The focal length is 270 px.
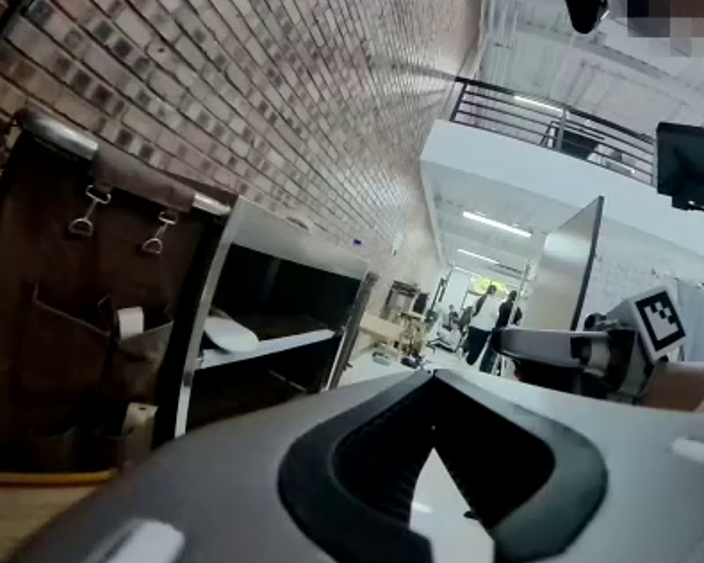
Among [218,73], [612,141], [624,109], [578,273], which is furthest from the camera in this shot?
[624,109]

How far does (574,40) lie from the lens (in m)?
1.94

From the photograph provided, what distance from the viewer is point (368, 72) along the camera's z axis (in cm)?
127.8

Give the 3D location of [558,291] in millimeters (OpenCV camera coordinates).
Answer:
(1149, 95, 1235)

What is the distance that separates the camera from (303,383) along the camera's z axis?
118.2 cm

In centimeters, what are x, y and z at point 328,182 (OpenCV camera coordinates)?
(-14.6, -55.2, 147.4)

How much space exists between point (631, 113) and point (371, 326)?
526.0cm

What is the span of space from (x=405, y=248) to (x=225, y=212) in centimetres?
337.7

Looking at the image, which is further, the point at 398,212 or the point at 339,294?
the point at 398,212

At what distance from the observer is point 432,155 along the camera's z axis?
259.8 cm

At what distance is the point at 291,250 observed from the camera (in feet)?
2.00

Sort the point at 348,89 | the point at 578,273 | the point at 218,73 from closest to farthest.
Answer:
the point at 218,73
the point at 578,273
the point at 348,89

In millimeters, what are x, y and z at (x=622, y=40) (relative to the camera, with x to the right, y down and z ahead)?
(3386, -3150, 1447)

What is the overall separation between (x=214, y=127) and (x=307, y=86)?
18.75 inches

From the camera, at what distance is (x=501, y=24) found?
236.2cm

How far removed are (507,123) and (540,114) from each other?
51.4 cm

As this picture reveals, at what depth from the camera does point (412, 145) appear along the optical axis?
2.36m

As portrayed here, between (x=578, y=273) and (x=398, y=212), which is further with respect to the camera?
(x=398, y=212)

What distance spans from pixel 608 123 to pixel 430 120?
2.34 m

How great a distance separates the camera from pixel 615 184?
1.85 meters

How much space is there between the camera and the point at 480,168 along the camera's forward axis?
241.5 cm

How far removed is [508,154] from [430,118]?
95.8cm

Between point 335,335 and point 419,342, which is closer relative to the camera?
point 335,335
